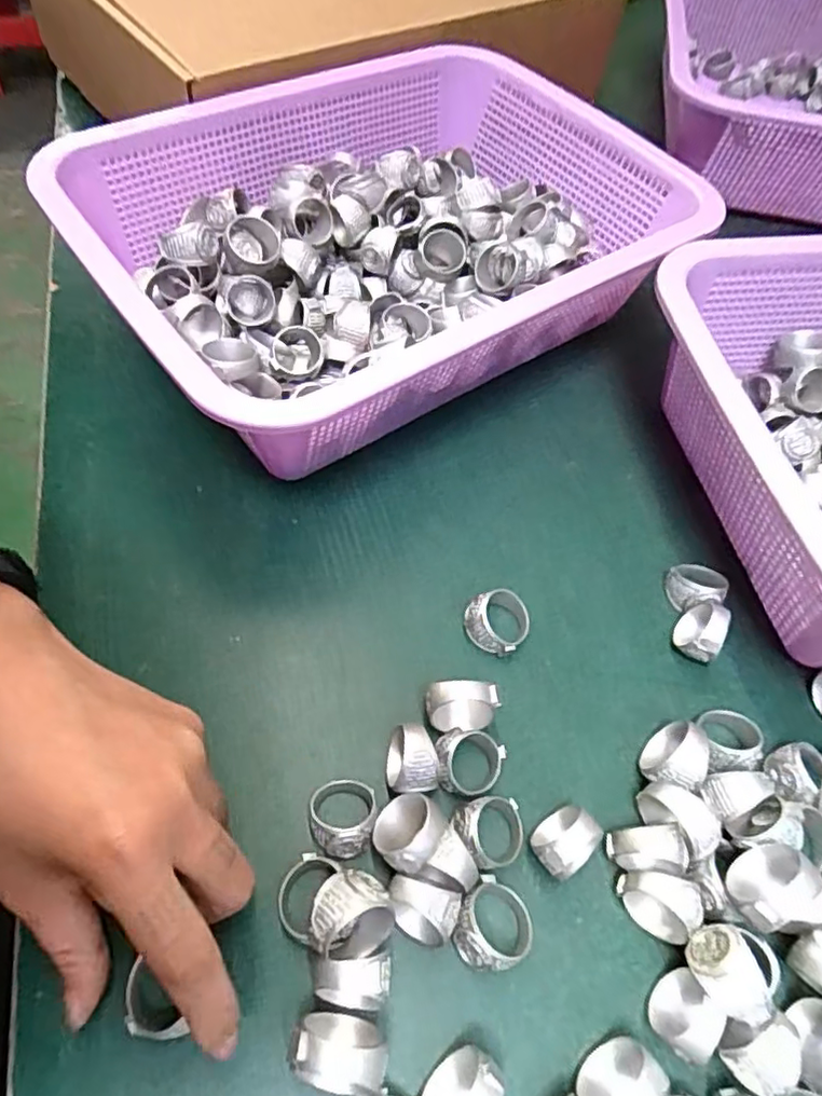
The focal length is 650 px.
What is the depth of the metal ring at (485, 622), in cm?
28.3
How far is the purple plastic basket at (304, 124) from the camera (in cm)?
35.9
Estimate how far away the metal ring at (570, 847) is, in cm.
23.3
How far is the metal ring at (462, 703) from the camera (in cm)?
25.5
